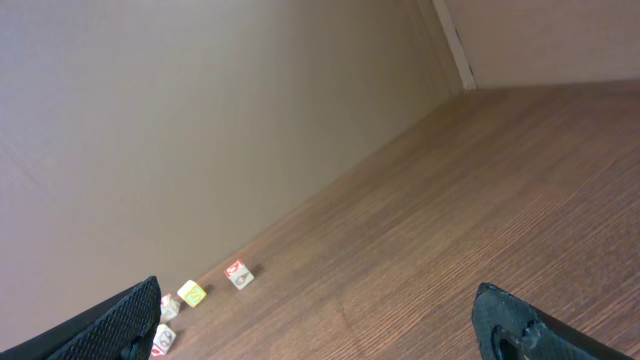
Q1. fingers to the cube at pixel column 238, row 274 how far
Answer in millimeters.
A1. About 436 millimeters.

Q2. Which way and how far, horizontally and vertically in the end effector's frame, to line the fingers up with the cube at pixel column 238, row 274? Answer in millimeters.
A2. Left: 123 millimeters, then down: 270 millimeters.

